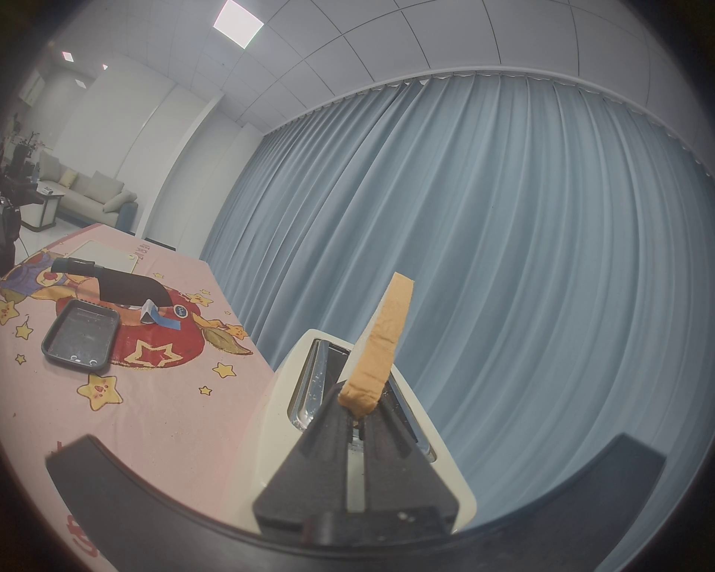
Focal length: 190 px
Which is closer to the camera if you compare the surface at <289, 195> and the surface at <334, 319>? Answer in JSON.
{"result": "surface at <334, 319>"}
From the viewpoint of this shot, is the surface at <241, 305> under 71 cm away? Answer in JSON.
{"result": false}
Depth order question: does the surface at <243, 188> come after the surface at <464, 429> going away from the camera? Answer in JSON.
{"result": true}
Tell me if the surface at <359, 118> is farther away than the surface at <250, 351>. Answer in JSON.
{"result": true}
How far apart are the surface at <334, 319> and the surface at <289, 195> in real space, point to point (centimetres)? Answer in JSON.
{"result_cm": 123}
